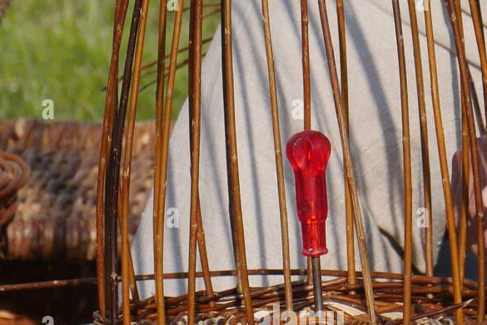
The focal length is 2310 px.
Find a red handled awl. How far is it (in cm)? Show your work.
Position in the image: (310, 198)
Endpoints: (309, 128), (317, 311)
Apparent span = sqrt((317 - 309)**2 + (311 - 128)**2) = 183 px
Physical span ~ 12.0 cm
Distance = focal length * physical span / apparent span = 2310 * 12.0 / 183 = 151.5 cm
